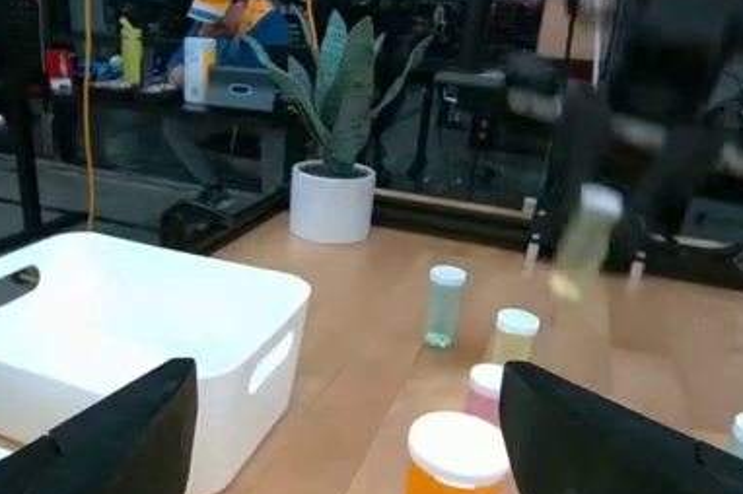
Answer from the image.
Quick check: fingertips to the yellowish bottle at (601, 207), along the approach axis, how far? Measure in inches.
9.8
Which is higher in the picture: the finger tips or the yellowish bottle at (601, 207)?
the yellowish bottle at (601, 207)
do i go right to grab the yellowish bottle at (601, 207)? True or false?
true
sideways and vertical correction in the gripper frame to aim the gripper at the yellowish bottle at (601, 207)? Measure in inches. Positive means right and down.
6.3, 0.9
